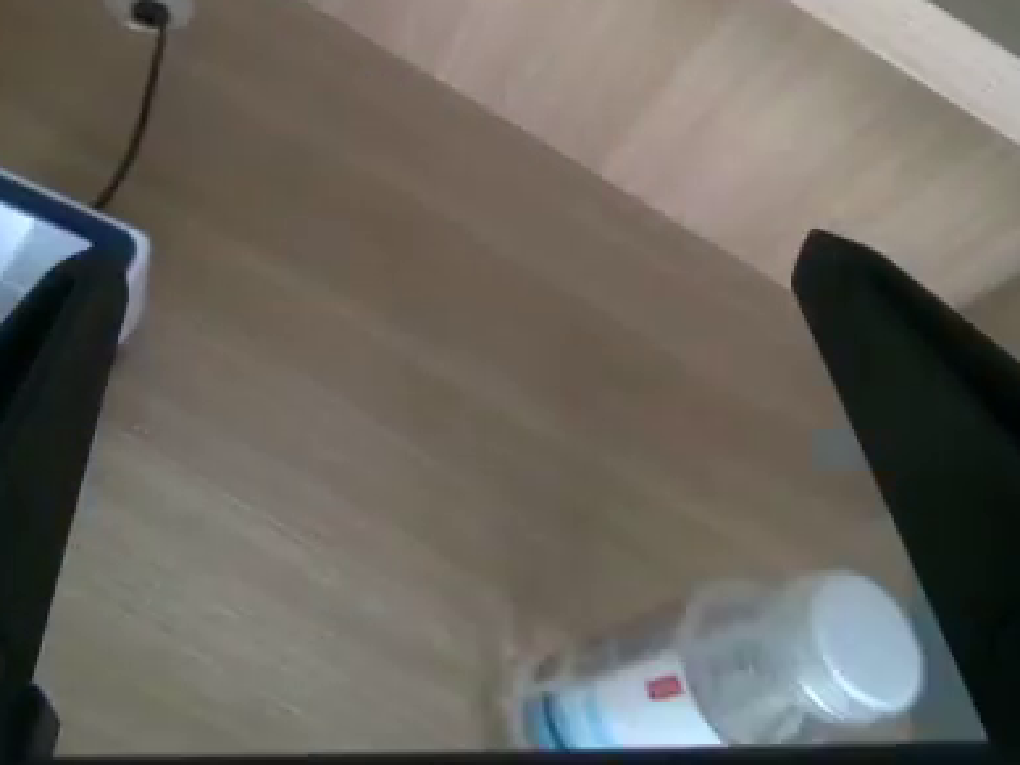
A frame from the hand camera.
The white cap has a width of 3 centimetres.
